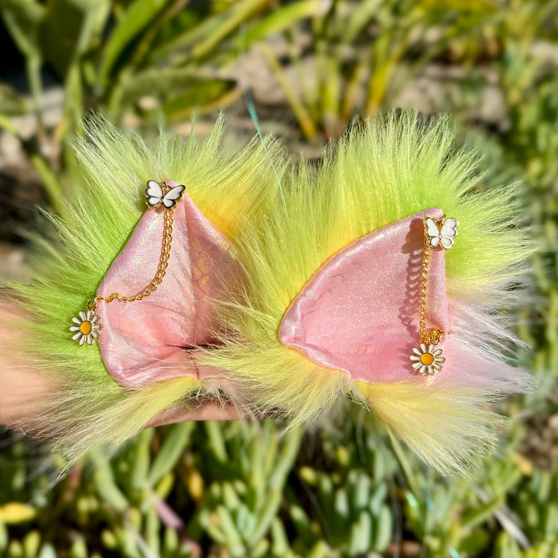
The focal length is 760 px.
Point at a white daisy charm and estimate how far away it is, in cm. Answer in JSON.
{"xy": [85, 328], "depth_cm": 31.4}
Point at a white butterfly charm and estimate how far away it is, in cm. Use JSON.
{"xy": [162, 196], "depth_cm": 31.2}
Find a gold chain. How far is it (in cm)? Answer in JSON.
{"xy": [423, 327], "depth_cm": 31.0}
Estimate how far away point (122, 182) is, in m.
0.324
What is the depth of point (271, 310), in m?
0.312
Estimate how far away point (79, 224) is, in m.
0.327
